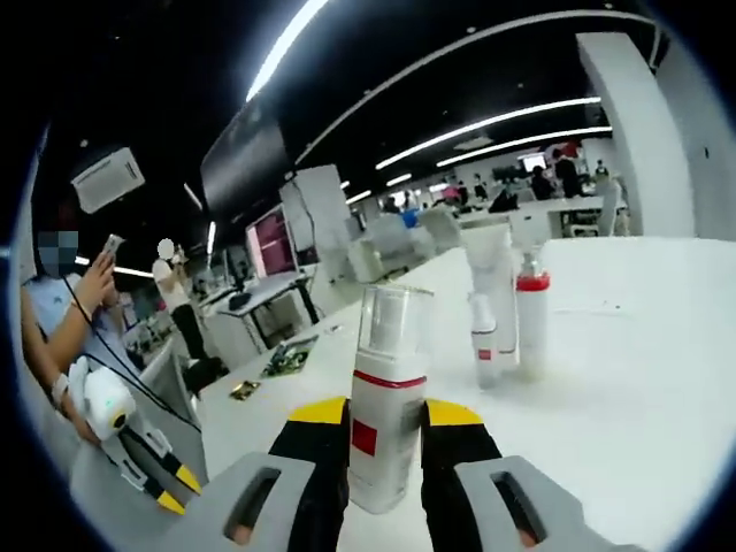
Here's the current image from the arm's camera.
> Depth check: is the surface at <470, 87> in front of the surface at <178, 340> from the camera's point of view?
No
> Measure the surface at <178, 340> to the surface at <227, 223>, straight line.
1.79 metres
> Identify the one closer to the camera: the surface at <328, 205> or the surface at <547, 229>.
The surface at <547, 229>
> So how far away from us is the surface at <412, 231> in this picture?
2.79 metres
> Camera distance of the surface at <355, 283>?
4.10 metres
> How far is the surface at <470, 87> away from the surface at <412, 231>?
2.51 metres
> Estimate the distance that separates the surface at <547, 229> and the surface at <355, 283>.
3.07 metres
